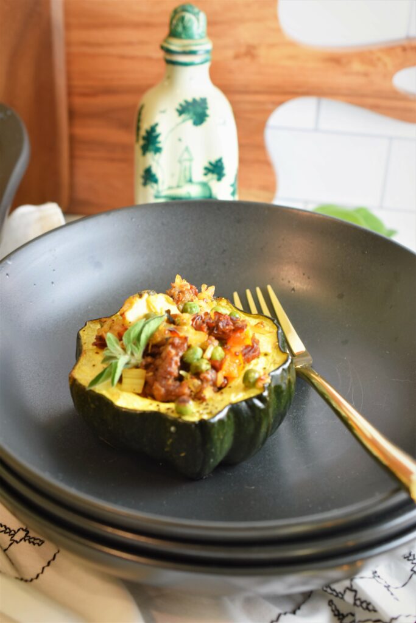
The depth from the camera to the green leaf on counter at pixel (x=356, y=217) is 92.7 cm.
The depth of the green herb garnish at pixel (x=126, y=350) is 57.1 cm.
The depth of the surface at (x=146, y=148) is 85.4 cm.
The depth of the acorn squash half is 55.1 cm.
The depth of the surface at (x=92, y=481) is 56.0 cm.
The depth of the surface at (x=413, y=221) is 104.3 cm.
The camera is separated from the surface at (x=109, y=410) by 55.5 cm.
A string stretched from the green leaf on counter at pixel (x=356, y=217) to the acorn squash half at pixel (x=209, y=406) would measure 41.5 cm.
